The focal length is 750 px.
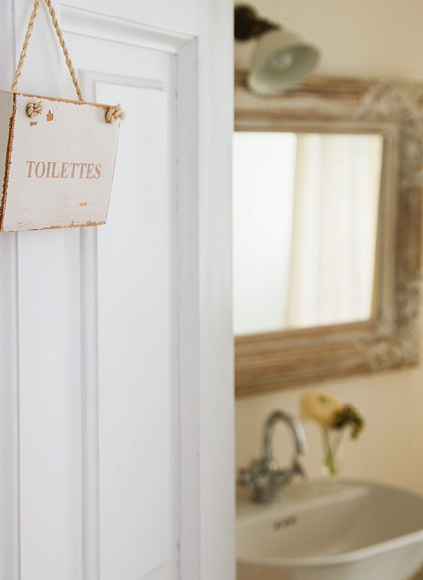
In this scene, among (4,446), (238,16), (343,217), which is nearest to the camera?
(4,446)

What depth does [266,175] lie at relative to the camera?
1705 mm

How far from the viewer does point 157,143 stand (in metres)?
0.78

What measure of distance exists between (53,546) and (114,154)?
35 centimetres

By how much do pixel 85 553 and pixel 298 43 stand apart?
115cm

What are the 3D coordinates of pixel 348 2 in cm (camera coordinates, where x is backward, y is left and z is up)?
(-187, -34, 72)

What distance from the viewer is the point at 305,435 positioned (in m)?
1.88

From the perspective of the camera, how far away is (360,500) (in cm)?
169

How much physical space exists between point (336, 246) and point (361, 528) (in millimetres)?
673

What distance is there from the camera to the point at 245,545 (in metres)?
1.51

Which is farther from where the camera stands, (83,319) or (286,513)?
(286,513)

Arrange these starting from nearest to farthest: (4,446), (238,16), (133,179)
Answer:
(4,446)
(133,179)
(238,16)

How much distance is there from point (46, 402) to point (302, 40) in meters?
1.29

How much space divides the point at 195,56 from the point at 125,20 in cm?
11

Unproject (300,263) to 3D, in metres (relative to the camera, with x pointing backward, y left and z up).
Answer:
(-1.80, -0.21, 0.06)

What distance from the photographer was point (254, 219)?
170 cm

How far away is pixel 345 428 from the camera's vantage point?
6.24 ft

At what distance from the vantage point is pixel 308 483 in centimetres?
171

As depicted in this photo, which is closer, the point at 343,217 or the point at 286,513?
the point at 286,513

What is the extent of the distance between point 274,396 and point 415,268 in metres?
0.55

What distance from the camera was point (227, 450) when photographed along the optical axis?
2.94 feet

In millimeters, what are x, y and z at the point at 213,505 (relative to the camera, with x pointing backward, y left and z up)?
(-872, -2, -249)

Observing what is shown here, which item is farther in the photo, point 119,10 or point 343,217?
point 343,217
